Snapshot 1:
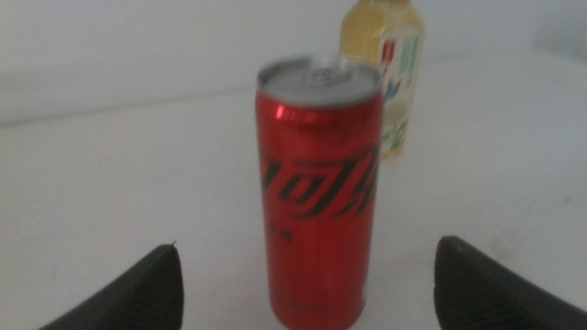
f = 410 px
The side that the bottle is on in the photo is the right.
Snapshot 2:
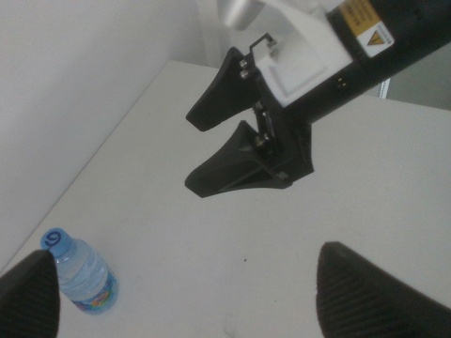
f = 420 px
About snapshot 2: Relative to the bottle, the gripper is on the right.
